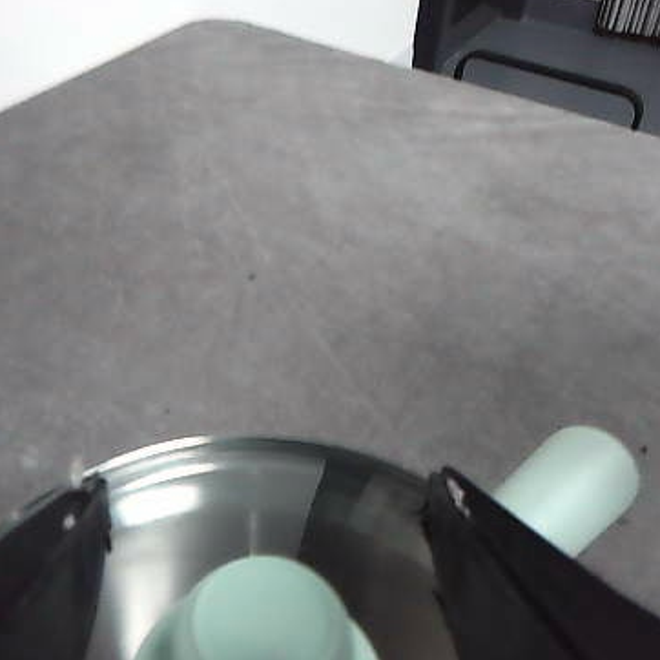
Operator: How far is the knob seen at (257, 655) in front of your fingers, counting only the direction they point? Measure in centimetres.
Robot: approximately 0.6 centimeters
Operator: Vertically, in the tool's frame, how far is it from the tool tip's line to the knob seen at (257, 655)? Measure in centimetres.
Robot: 3.5 centimeters down
